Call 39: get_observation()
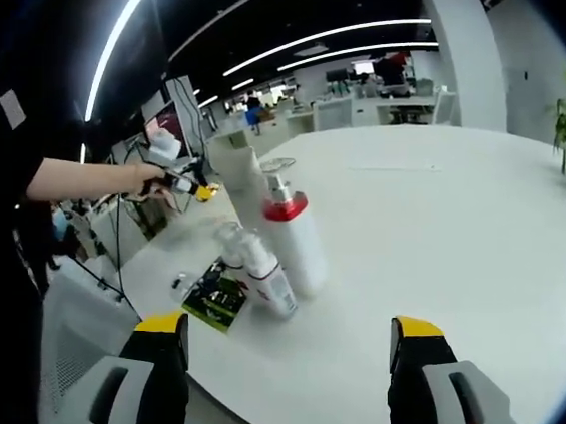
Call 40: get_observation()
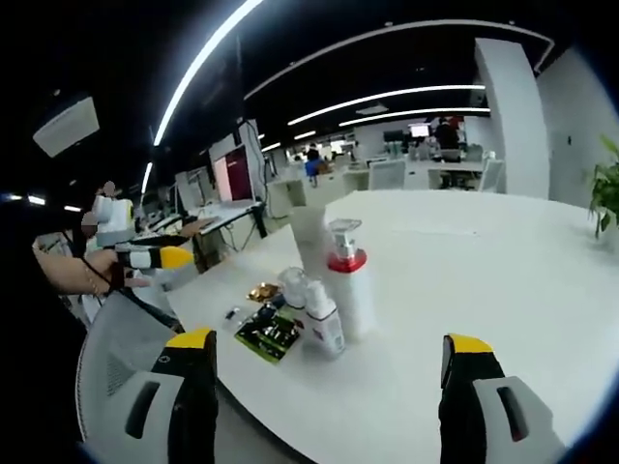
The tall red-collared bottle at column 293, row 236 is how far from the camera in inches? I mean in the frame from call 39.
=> 8.0 inches
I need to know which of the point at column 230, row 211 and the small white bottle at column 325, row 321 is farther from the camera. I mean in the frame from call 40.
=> the point at column 230, row 211
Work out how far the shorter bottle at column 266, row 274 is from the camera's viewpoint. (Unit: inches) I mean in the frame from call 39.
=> 7.6 inches
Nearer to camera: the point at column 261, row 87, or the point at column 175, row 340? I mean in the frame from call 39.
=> the point at column 175, row 340
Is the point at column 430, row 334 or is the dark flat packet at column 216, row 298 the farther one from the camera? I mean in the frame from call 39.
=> the dark flat packet at column 216, row 298
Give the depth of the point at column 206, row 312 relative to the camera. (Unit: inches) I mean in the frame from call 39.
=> 10.6 inches
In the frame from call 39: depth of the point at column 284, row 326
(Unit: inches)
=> 8.8 inches
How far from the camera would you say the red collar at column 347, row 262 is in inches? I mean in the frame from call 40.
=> 8.5 inches
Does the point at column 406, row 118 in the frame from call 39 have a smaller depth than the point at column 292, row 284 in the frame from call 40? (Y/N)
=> N
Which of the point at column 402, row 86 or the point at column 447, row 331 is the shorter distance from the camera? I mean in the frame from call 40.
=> the point at column 447, row 331
